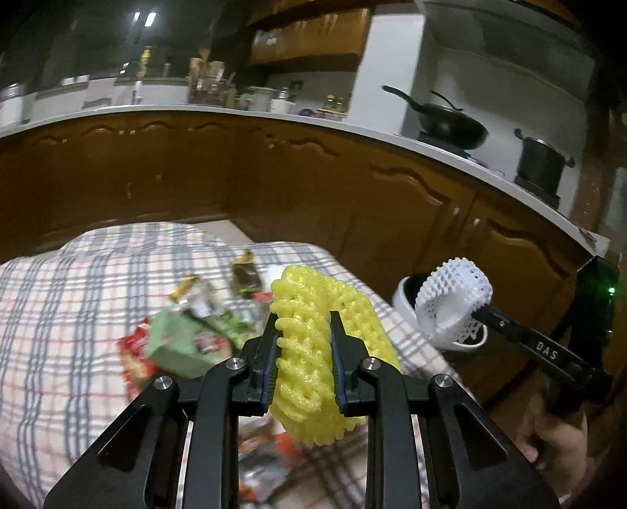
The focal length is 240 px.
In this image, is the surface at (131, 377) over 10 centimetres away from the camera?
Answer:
Yes.
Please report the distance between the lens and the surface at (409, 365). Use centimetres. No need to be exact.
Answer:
28 centimetres.
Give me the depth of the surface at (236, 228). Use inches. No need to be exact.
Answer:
62 inches.
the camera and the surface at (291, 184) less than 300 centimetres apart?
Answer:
Yes.
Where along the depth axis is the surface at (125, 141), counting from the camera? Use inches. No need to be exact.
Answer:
37 inches.
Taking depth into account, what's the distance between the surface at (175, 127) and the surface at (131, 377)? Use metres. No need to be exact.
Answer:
1.37 metres.
